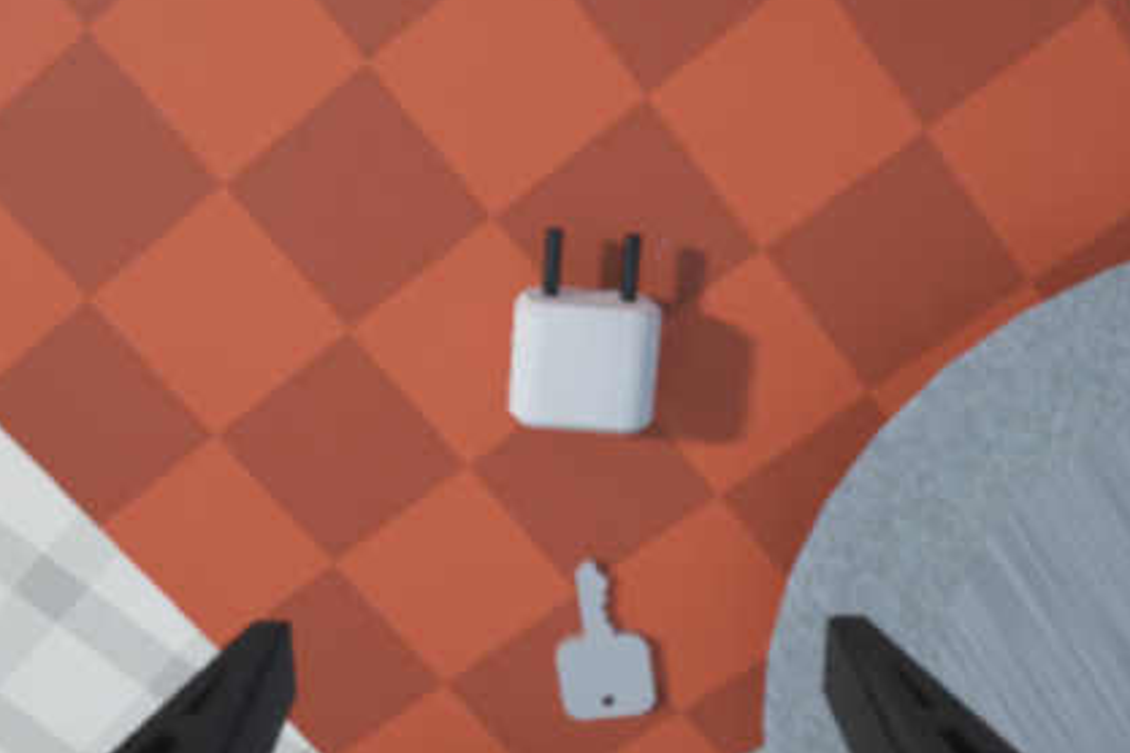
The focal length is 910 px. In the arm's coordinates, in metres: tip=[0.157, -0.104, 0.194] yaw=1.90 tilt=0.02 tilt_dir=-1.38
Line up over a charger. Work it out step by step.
Charger: pixel (583, 350)
Going straight down, the gripper lands at: (567, 336)
Gap right in the image ≈ 0.003 m
Gap up in the image ≈ -0.003 m
Image right, in the arm's axes = (cos(yaw), sin(yaw)) = (cos(1.90), sin(1.90)) = (-0.323, 0.946)
Image up, in the arm's axes = (-sin(yaw), cos(yaw)) = (-0.946, -0.323)
Move = gap right × image right + gap up × image up = 0.003 × (-0.323, 0.946) + (-0.003) × (-0.946, -0.323) = (0.002, 0.004) m
Goal = tip + move = (0.157, -0.104) + (0.002, 0.004) = (0.159, -0.100) m
Distance to move = √(0.002² + 0.004²) = 0.004 m
Lined up to begin with (within 0.02 m)? 0.004 < 0.02, so yes
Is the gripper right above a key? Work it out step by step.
Key: pixel (602, 659)
Going straight down, the gripper lands at: (567, 336)
Gap right in the image ≈ 0.009 m
Gap up in the image ≈ -0.100 m
Image right, in the arm's axes = (cos(yaw), sin(yaw)) = (cos(1.90), sin(1.90)) = (-0.323, 0.946)
Image up, in the arm's axes = (-sin(yaw), cos(yaw)) = (-0.946, -0.323)
Move = gap right × image right + gap up × image up = 0.009 × (-0.323, 0.946) + (-0.100) × (-0.946, -0.323) = (0.092, 0.041) m
Goal = tip + move = (0.157, -0.104) + (0.092, 0.041) = (0.249, -0.063) m
Distance to move = √(0.092² + 0.041²) = 0.101 m
Lined up (within 0.02 m)? 0.101 ≥ 0.02, so no
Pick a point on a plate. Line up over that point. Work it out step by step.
Plate: pixel (1090, 589)
Going straight down, the gripper lands at: (567, 336)
Gap right in the image ≈ 0.140 m
Gap up in the image ≈ -0.078 m
Image right, in the arm's axes = (cos(yaw), sin(yaw)) = (cos(1.90), sin(1.90)) = (-0.323, 0.946)
Image up, in the arm's axes = (-sin(yaw), cos(yaw)) = (-0.946, -0.323)
Move = gap right × image right + gap up × image up = 0.140 × (-0.323, 0.946) + (-0.078) × (-0.946, -0.323) = (0.029, 0.158) m
Goal = tip + move = (0.157, -0.104) + (0.029, 0.158) = (0.186, 0.054) m
Distance to move = √(0.029² + 0.158²) = 0.161 m
Lined up to begin with (within 0.02 m)? 0.161 ≥ 0.02, so no
